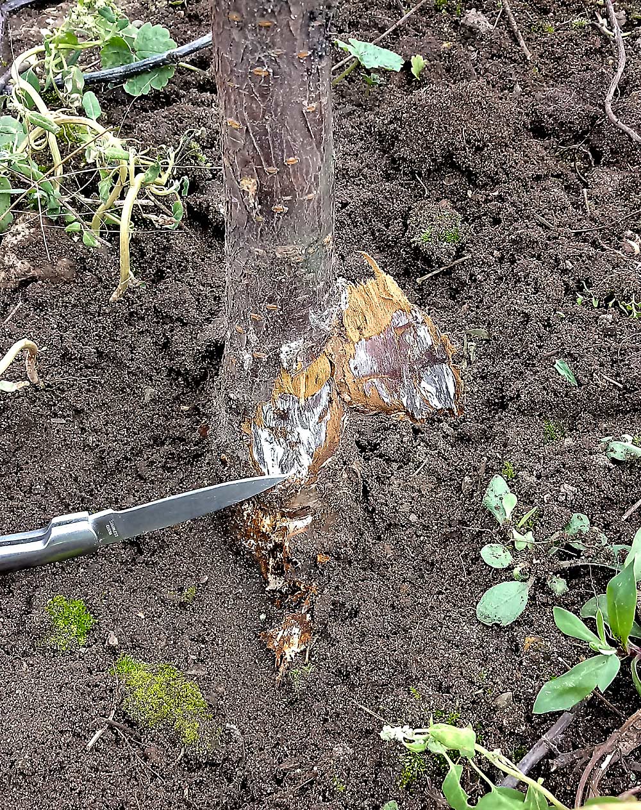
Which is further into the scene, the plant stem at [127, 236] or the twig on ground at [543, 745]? It's the plant stem.
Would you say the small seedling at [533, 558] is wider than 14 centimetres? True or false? false
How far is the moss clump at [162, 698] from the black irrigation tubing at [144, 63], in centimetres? Straight line: 35.6 centimetres.
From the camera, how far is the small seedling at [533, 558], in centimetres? The depth is 45.8 centimetres.
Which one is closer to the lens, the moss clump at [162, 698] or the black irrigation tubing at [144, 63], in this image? That's the moss clump.
